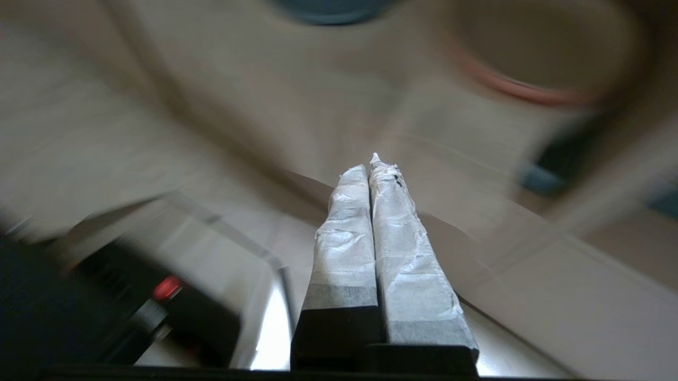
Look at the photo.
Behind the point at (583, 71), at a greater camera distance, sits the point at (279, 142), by 22.2 centimetres.
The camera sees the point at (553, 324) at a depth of 54.9 centimetres.
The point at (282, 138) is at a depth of 53.7 centimetres.
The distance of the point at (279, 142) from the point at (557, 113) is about 38.3 centimetres.
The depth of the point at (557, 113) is 32.7 centimetres.
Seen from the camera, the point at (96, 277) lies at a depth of 53.5 centimetres.
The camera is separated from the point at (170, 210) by 57.8 centimetres.
